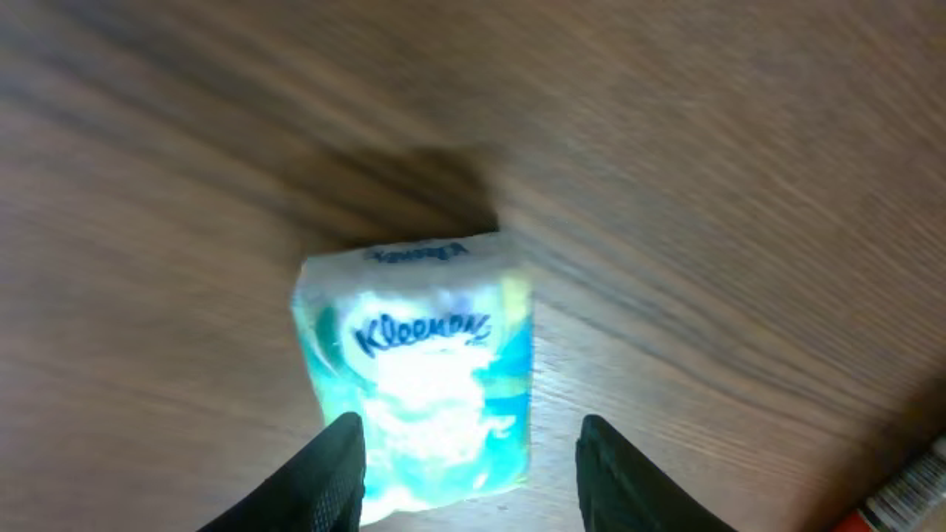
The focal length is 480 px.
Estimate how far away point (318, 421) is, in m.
0.151
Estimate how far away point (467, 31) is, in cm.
10.7
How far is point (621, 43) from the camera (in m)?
0.114
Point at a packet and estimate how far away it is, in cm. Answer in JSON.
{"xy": [411, 311], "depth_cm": 10.1}
